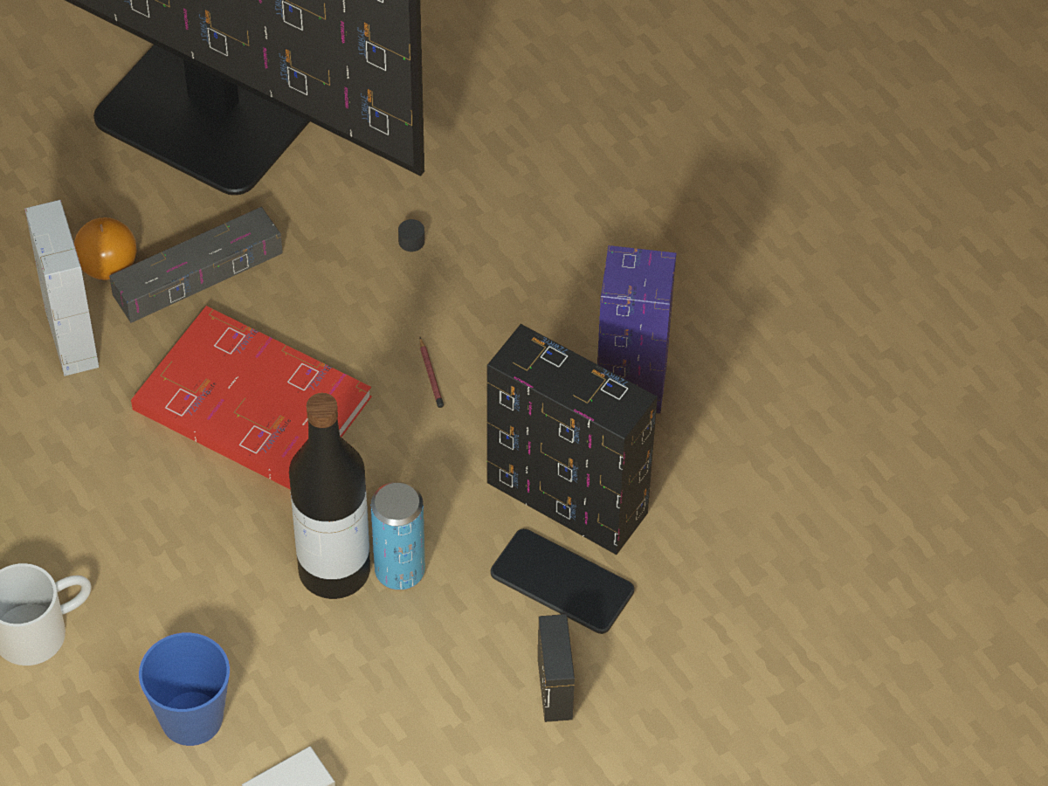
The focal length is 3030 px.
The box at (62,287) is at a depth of 3.2 metres.
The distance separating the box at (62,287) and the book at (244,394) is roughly 0.2 metres.
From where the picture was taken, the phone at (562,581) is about 3.2 metres away.
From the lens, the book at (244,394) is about 3.3 metres away.
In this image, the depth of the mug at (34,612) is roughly 3.1 metres.
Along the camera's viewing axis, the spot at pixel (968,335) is 3.4 metres out.
